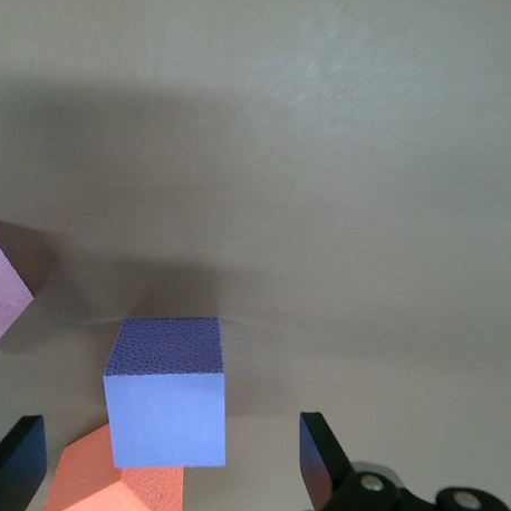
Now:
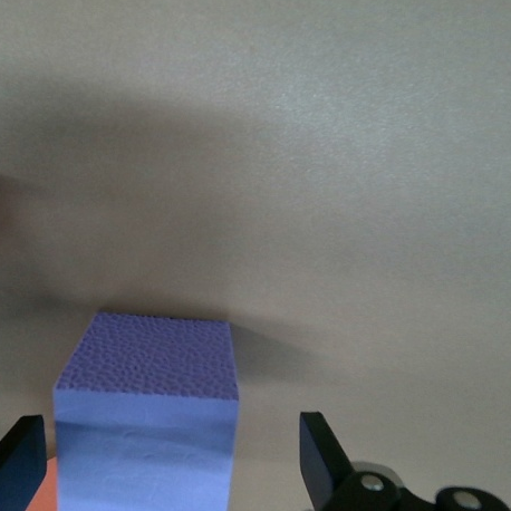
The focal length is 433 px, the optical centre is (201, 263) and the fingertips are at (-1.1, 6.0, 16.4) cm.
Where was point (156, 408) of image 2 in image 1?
[170, 383]
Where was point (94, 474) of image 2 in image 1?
[134, 430]
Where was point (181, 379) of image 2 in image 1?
[185, 362]
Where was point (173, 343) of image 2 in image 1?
[179, 337]
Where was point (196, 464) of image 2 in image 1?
[201, 418]
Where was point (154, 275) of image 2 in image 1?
[162, 289]
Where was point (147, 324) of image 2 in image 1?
[160, 325]
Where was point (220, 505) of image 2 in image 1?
[220, 444]
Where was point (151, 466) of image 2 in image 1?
[171, 421]
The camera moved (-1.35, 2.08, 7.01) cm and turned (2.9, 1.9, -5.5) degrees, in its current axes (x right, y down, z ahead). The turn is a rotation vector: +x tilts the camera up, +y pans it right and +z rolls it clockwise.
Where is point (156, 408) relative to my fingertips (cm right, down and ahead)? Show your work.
Same point in image 1: (170, 383)
Lens distortion: small, but the point shifts too little to triangulate reliably
Depth ≈ 13.9 cm
Right of the camera = (x - centre x) · depth / focal length = (156 - 201) · 13.9 / 433 = -1.4 cm
Down from the camera = (y - centre y) · depth / focal length = (408 - 263) · 13.9 / 433 = 4.7 cm
From the fingertips = (right, down, depth) - fingertips = (-1.4, 4.7, 13.9) - (-1.1, 6.0, 16.4) = (-0.3, -1.3, -2.5) cm
Between the fingers? maybe
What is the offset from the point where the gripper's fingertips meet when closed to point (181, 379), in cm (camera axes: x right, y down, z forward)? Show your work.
Same point in image 1: (185, 362)
Lens distortion: small
With the camera's turn undone = (185, 362) rotated by (-2.9, -1.9, 5.5) degrees = (160, 383)
Disparity in x = 160 - 181 = -21 px
Pixels from centre = 160 - 201 = -41 px
Depth = (focal length · move right - pixels from centre · move ahead) / disparity = (433 · (-1.35) - (-41) · 7.01) / (-21) = (-584.55 - (-287.41)) / (-21) = -297.14 / (-21) = 14.1 cm
Right of the camera = (x - centre x) · depth / focal length = (181 - 201) · 14.1 / 433 = -0.7 cm
Down from the camera = (y - centre y) · depth / focal length = (379 - 263) · 14.1 / 433 = 3.8 cm
From the fingertips = (right, down, depth) - fingertips = (-0.7, 3.8, 14.1) - (-1.1, 6.0, 16.4) = (0.4, -2.2, -2.3) cm
Between the fingers? no
